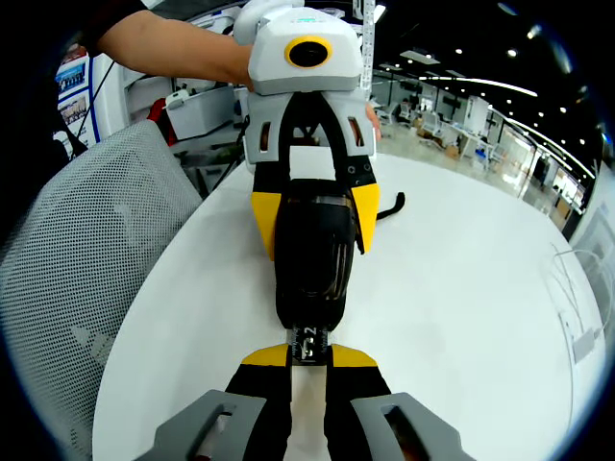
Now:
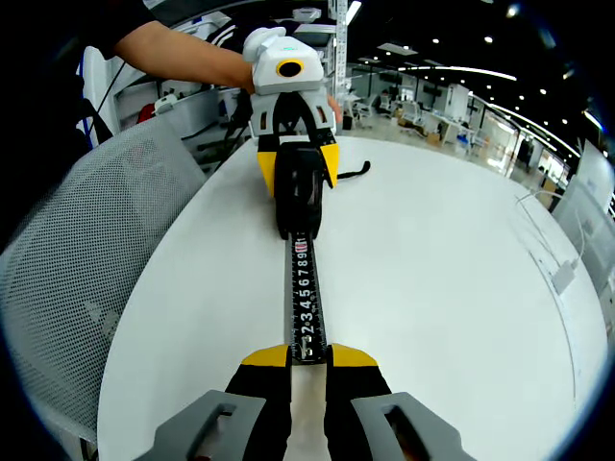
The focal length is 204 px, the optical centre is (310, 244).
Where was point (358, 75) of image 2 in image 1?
[379, 81]
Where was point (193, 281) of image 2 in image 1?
[174, 365]
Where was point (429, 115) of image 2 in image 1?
[448, 127]
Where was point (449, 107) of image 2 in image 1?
[468, 119]
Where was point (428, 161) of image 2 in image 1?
[462, 190]
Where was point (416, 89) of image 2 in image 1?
[436, 100]
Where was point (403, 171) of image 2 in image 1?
[439, 205]
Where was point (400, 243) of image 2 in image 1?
[439, 326]
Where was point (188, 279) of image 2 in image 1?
[168, 360]
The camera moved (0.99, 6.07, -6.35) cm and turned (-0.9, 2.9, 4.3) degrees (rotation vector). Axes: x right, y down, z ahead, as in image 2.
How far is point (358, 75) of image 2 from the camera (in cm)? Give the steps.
In image 1: (379, 81)
Lens distortion: too large to triangulate
Depth by eye ≈ 365.2 cm
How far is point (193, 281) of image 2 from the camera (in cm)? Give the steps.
In image 1: (174, 365)
Lens distortion: too large to triangulate
Depth by eye ≈ 16.6 cm
